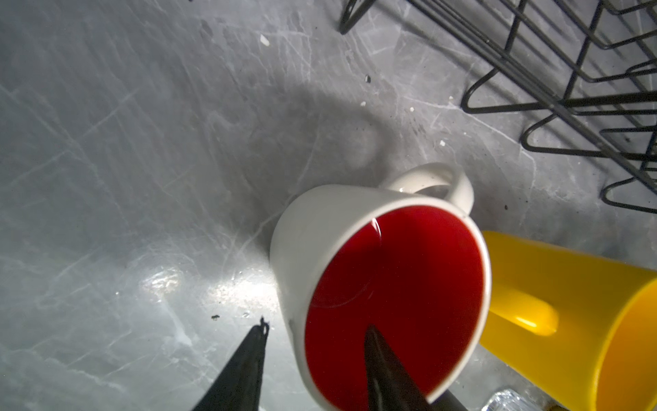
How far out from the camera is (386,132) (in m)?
0.162

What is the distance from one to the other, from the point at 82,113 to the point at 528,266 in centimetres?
25.4

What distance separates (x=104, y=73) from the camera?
0.366 feet

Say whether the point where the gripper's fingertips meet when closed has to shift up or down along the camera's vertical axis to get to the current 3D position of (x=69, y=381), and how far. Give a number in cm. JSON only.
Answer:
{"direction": "down", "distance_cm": 3.8}

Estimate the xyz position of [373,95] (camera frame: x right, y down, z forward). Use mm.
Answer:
(39, -71, 155)

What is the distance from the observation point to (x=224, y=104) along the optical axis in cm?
12.9

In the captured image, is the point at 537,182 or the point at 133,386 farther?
the point at 537,182

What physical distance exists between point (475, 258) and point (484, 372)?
224 millimetres

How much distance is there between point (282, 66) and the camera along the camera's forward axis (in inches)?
5.33

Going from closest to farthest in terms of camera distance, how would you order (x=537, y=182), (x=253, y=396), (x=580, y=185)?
(x=253, y=396)
(x=537, y=182)
(x=580, y=185)

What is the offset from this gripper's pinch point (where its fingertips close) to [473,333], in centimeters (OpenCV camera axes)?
(6.9, -0.1, 0.4)

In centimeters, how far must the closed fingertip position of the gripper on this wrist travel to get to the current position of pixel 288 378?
9.8

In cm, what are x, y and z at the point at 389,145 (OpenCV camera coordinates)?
(5.4, -4.2, 16.4)

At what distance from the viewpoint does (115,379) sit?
0.431 ft

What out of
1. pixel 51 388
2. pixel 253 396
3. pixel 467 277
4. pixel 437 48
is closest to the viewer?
pixel 253 396

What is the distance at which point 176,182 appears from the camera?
12.7 centimetres

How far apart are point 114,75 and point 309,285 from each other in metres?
0.135

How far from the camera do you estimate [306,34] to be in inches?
5.38

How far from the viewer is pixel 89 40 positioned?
10.8cm

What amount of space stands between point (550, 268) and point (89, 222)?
0.251 meters

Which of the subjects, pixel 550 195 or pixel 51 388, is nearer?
pixel 51 388

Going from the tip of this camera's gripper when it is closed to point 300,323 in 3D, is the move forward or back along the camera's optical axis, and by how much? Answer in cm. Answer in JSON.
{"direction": "back", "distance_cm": 2.3}

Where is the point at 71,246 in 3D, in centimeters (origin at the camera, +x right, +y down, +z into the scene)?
(-12.5, 1.8, 11.7)

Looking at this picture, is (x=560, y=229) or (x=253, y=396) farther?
(x=560, y=229)

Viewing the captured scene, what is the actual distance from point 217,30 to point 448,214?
0.143 meters

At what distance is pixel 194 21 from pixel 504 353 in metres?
0.246

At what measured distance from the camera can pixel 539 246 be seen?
14.9cm
